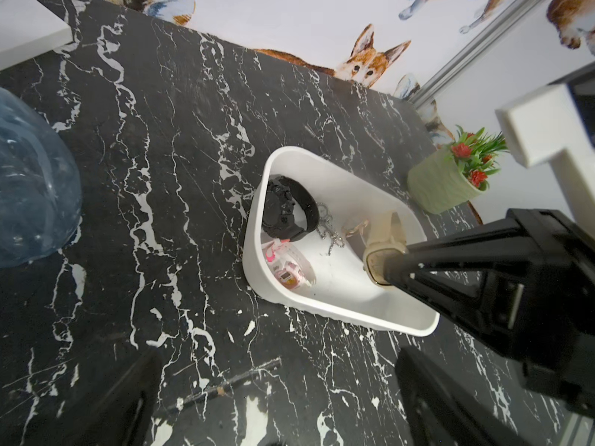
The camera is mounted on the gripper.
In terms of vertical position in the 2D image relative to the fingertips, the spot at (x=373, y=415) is further down.
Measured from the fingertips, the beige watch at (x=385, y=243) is 12 cm away.
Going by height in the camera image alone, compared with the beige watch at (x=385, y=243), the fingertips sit lower.
